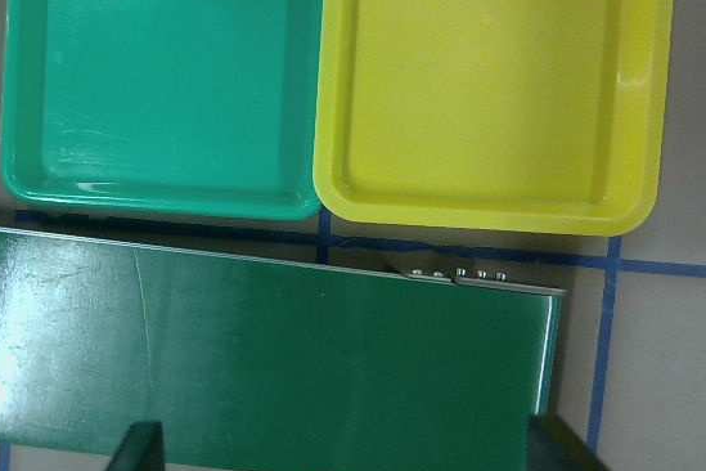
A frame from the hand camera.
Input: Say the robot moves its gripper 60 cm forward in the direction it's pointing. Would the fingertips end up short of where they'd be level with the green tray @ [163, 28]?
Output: No.
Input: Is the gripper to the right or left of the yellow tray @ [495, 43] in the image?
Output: left
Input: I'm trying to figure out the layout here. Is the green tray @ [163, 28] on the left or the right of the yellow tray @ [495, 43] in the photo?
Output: left
